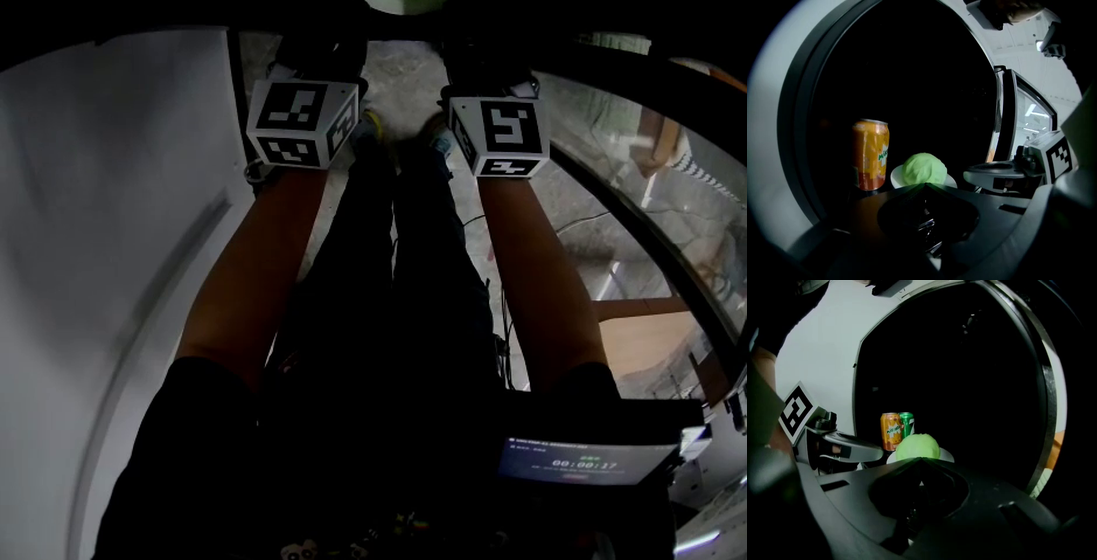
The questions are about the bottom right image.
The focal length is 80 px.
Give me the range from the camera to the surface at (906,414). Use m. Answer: Roughly 0.265 metres.
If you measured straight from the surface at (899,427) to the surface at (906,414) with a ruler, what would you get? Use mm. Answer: 49 millimetres
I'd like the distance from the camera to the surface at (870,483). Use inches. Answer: Its depth is about 1.4 inches.
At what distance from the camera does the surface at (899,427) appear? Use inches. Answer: I'd say 9.4 inches.
